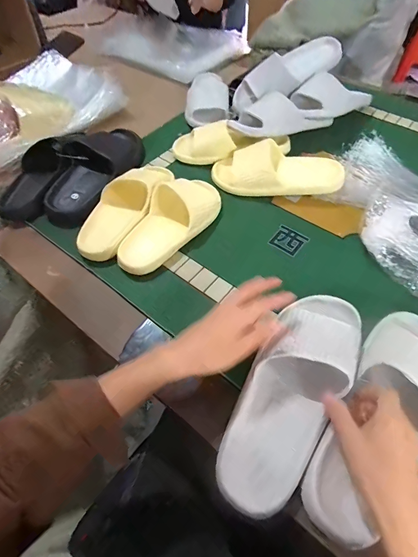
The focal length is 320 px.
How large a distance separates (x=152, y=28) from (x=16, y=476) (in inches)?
50.71

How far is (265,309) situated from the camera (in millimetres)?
368

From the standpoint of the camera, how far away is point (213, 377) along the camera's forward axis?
0.419 meters

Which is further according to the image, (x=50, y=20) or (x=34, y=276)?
(x=50, y=20)

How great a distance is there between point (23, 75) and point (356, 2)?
4.010 feet

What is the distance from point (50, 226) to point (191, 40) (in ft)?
3.406

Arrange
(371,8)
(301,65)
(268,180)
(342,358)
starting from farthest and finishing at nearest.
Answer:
1. (371,8)
2. (301,65)
3. (268,180)
4. (342,358)

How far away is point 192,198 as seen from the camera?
59.1 centimetres

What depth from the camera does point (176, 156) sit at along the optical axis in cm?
68.2

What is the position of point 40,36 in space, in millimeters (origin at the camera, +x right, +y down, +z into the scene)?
(-622, -893, 1159)

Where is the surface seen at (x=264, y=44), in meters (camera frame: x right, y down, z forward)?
(0.193, -0.819, 1.094)

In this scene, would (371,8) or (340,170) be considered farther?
(371,8)

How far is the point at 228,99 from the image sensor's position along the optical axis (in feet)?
2.574

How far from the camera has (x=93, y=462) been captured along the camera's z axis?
1.085ft

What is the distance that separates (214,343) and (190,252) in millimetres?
257

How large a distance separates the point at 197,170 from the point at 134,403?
51.5cm

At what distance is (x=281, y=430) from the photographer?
0.361m

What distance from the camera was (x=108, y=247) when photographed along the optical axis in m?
0.534

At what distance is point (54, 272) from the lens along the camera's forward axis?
546 millimetres

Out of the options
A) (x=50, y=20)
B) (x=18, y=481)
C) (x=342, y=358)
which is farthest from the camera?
(x=50, y=20)

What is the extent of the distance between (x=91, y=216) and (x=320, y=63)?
0.632 metres

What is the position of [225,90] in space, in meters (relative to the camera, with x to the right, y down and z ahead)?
(0.040, -0.464, 0.775)

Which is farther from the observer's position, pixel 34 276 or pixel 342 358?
pixel 34 276
